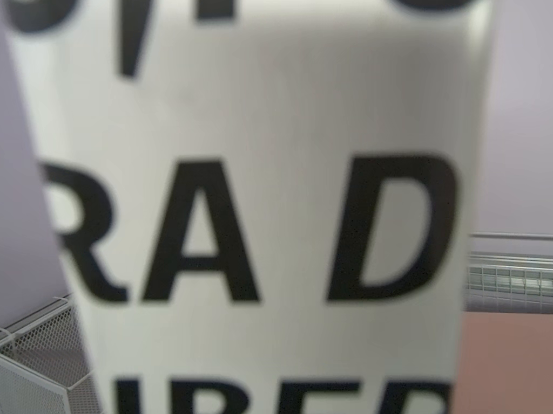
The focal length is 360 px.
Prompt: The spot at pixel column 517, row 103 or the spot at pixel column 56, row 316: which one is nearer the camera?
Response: the spot at pixel column 517, row 103

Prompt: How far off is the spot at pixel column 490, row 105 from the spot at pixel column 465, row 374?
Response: 26.6cm

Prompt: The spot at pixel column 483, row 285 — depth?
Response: 41.1cm

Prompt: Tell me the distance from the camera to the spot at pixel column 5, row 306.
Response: 44.1cm

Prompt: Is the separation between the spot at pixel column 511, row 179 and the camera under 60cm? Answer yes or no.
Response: yes

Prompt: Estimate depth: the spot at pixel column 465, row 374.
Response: 23.8cm

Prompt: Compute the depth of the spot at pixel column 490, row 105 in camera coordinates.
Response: 37.4cm

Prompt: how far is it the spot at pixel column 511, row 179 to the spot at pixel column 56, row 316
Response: 55.1cm

